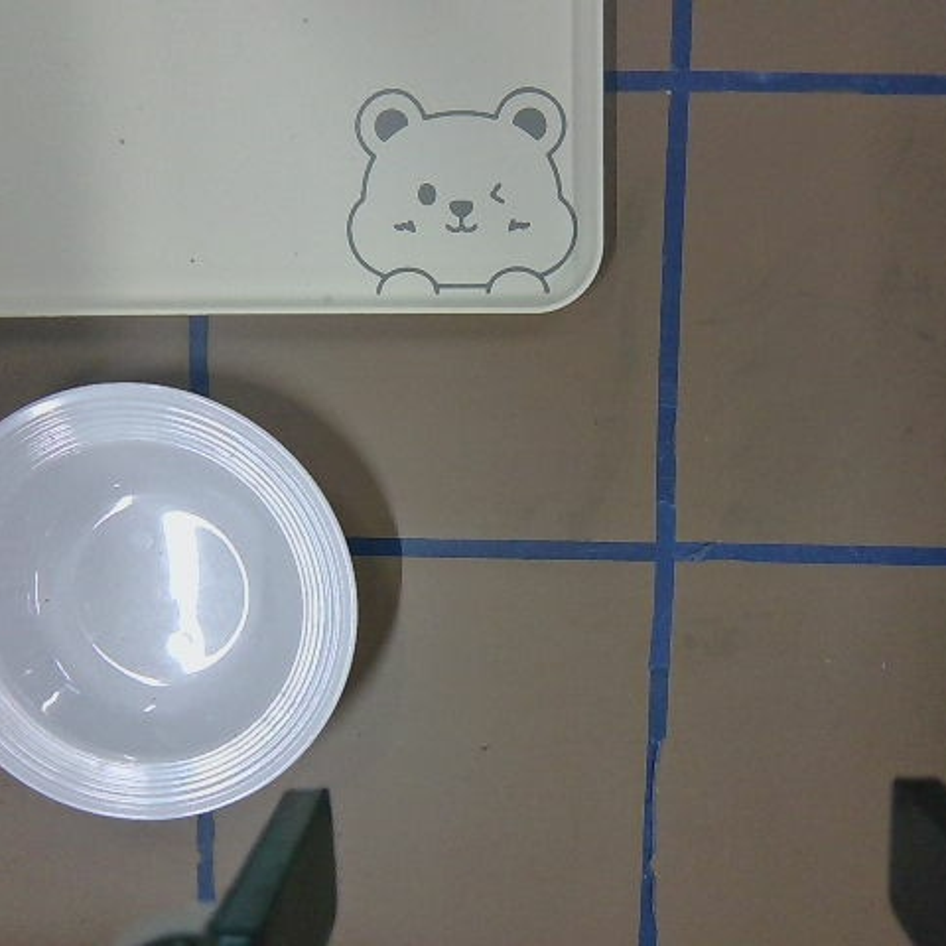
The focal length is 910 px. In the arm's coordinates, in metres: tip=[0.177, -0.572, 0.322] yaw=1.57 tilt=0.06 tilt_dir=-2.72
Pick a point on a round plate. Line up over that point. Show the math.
Round plate: pixel (136, 609)
Spot straight below the gripper: (578, 557)
Gap right in the image: about -0.236 m
Gap up in the image: about -0.025 m
Image right, in the arm's axes = (cos(yaw), sin(yaw)) = (cos(1.57), sin(1.57)) = (0.001, 1.000)
Image up, in the arm's axes = (-sin(yaw), cos(yaw)) = (-1.000, 0.001)
Move = gap right * image right + gap up * image up = -0.236 * (0.001, 1.000) + (-0.025) * (-1.000, 0.001) = (0.025, -0.236) m
Target = tip + move = (0.177, -0.572) + (0.025, -0.236) = (0.202, -0.808) m
Distance to move = sqrt(0.025^2 + (-0.236)^2) = 0.237 m
Already lined up (within 0.02 m)? 0.237 >= 0.02, so no
